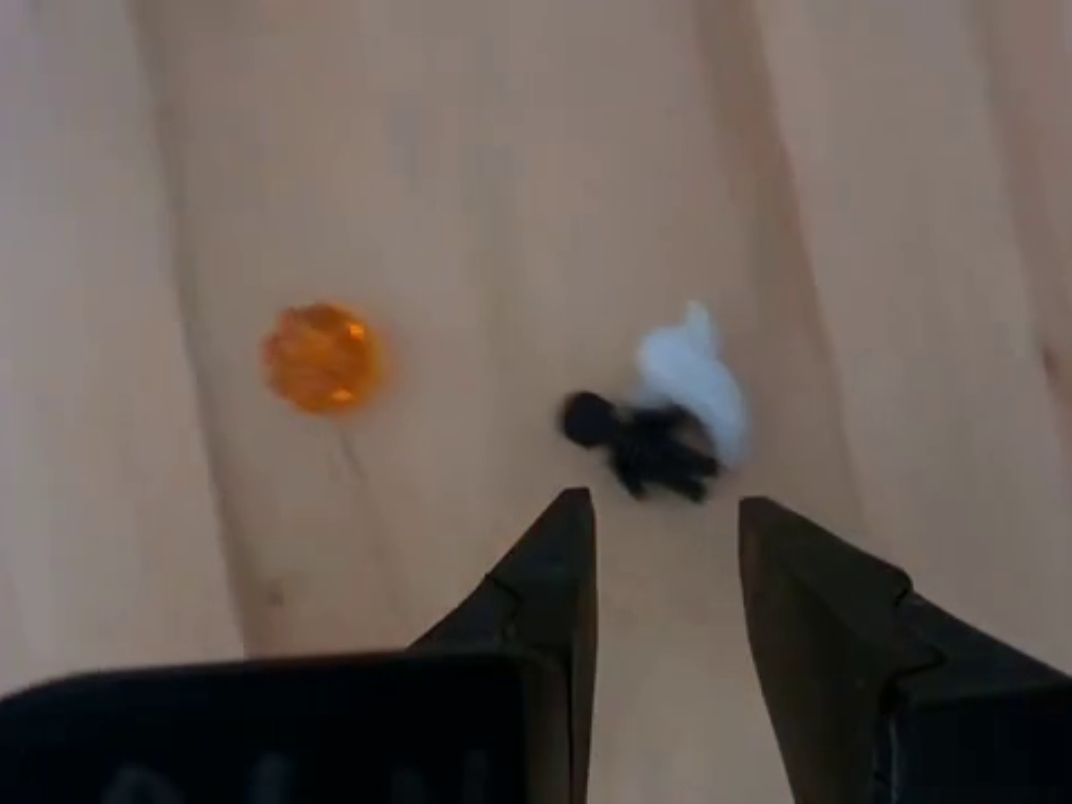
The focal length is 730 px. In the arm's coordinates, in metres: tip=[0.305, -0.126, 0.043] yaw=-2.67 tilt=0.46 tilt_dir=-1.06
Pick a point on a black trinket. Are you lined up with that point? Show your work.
Black trinket: at (637, 438)
Spot straight below the gripper: (694, 521)
Gap right in the image ≈ -0.011 m
Gap up in the image ≈ 0.017 m
Image right, in the arm's axes = (cos(yaw), sin(yaw)) = (cos(-2.67), sin(-2.67)) = (-0.891, -0.454)
Image up, in the arm's axes = (-sin(yaw), cos(yaw)) = (0.454, -0.891)
Move = gap right × image right + gap up × image up = -0.011 × (-0.891, -0.454) + 0.017 × (0.454, -0.891) = (0.018, -0.010) m
Target = tip + move = (0.305, -0.126) + (0.018, -0.010) = (0.323, -0.136) m
Distance to move = √(0.018² + (-0.010)²) = 0.021 m
Lined up (within 0.02 m)? 0.021 ≥ 0.02, so no
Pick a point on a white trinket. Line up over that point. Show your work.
White trinket: at (695, 385)
Spot straight below the gripper: (694, 521)
Gap right in the image ≈ 0.000 m
Gap up in the image ≈ 0.029 m
Image right, in the arm's axes = (cos(yaw), sin(yaw)) = (cos(-2.67), sin(-2.67)) = (-0.891, -0.454)
Image up, in the arm's axes = (-sin(yaw), cos(yaw)) = (0.454, -0.891)
Move = gap right × image right + gap up × image up = 0.000 × (-0.891, -0.454) + 0.029 × (0.454, -0.891) = (0.013, -0.026) m
Target = tip + move = (0.305, -0.126) + (0.013, -0.026) = (0.318, -0.152) m
Distance to move = √(0.013² + (-0.026)²) = 0.029 m
Lined up before the move (within 0.02 m)? 0.029 ≥ 0.02, so no
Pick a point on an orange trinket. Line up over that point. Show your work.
Orange trinket: at (322, 356)
Spot straight below the gripper: (694, 521)
Gap right in the image ≈ -0.078 m
Gap up in the image ≈ 0.036 m
Image right, in the arm's axes = (cos(yaw), sin(yaw)) = (cos(-2.67), sin(-2.67)) = (-0.891, -0.454)
Image up, in the arm's axes = (-sin(yaw), cos(yaw)) = (0.454, -0.891)
Move = gap right × image right + gap up × image up = -0.078 × (-0.891, -0.454) + 0.036 × (0.454, -0.891) = (0.086, 0.003) m
Target = tip + move = (0.305, -0.126) + (0.086, 0.003) = (0.391, -0.123) m
Distance to move = √(0.086² + 0.003²) = 0.086 m
Lined up before the move (within 0.02 m)? 0.086 ≥ 0.02, so no
